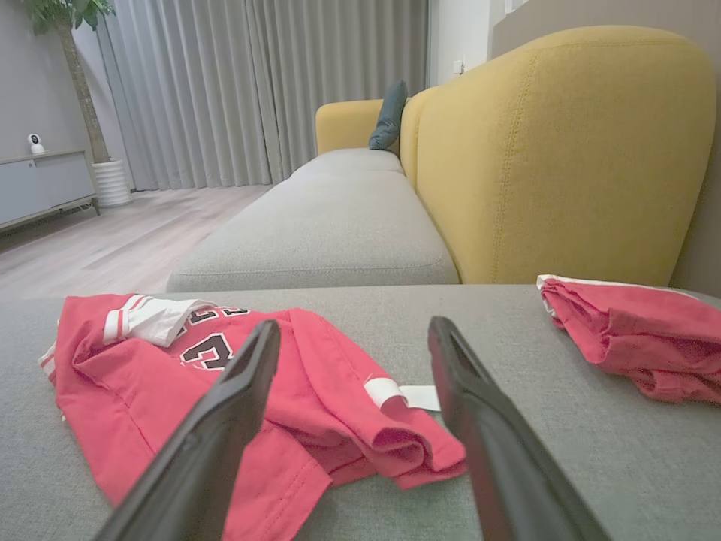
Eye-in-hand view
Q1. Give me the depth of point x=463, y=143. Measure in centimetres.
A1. 73.1 centimetres

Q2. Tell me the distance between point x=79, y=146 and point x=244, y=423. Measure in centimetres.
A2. 405.5 centimetres

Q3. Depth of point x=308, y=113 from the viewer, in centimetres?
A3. 367.6 centimetres

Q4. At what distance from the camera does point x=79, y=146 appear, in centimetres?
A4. 315.5 centimetres

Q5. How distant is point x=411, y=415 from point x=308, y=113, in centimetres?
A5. 382.8 centimetres

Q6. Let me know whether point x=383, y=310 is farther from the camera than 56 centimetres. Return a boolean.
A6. false

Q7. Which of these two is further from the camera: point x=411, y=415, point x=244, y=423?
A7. point x=411, y=415

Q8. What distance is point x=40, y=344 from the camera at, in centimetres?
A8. 37.6 centimetres

